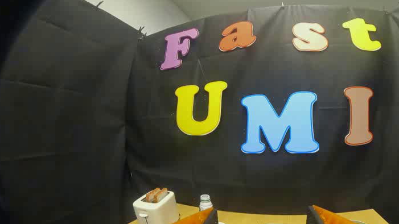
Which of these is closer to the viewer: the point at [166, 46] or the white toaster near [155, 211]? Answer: The white toaster near [155, 211].
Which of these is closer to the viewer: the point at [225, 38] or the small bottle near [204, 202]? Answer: The small bottle near [204, 202].
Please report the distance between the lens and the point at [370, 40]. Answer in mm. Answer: 656 millimeters.
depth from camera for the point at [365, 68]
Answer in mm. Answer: 655 millimeters.
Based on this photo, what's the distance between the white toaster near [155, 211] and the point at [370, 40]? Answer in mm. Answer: 1462 millimeters.
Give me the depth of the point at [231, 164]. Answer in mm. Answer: 914 millimeters.
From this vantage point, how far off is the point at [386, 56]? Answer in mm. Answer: 590 millimeters.
